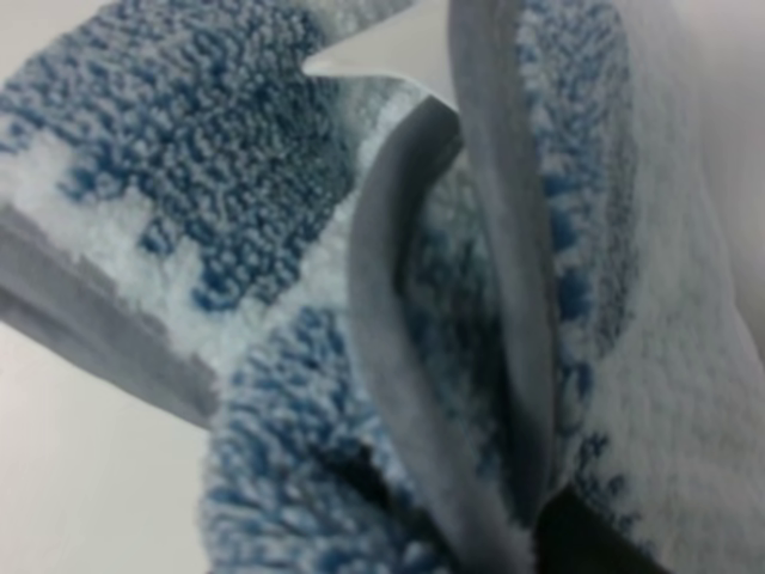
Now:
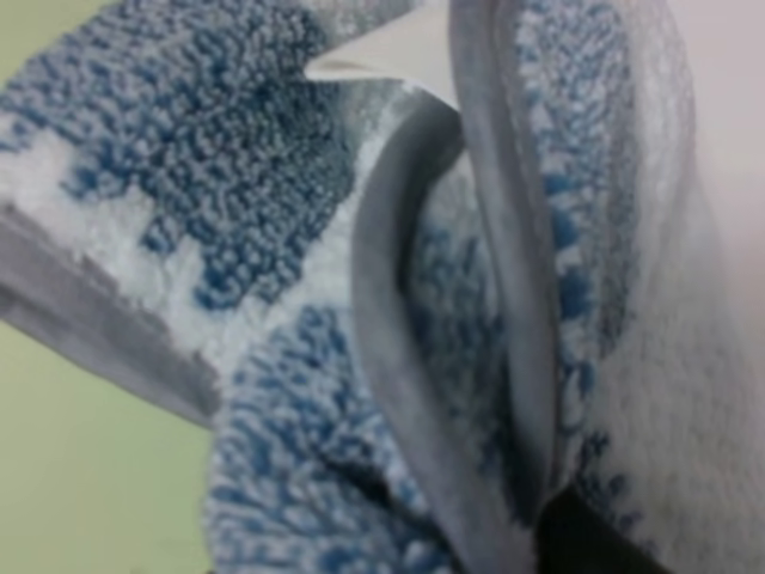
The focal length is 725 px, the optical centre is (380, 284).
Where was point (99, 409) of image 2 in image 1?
out of view
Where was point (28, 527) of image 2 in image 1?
out of view
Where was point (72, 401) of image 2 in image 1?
out of view
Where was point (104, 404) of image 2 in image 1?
out of view
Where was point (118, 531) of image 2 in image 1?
out of view
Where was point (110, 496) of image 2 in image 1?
out of view
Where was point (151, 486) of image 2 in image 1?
out of view
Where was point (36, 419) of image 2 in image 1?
out of view
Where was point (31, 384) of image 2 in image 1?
out of view
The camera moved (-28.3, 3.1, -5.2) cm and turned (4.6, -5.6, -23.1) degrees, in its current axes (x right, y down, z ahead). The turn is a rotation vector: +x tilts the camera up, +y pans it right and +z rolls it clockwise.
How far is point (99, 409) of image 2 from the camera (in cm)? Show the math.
In image 1: out of view, so can't triangulate
Depth by eye ~ 25.1 cm
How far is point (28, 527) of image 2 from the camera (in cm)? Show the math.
In image 1: out of view, so can't triangulate
Depth by eye ~ 24.9 cm
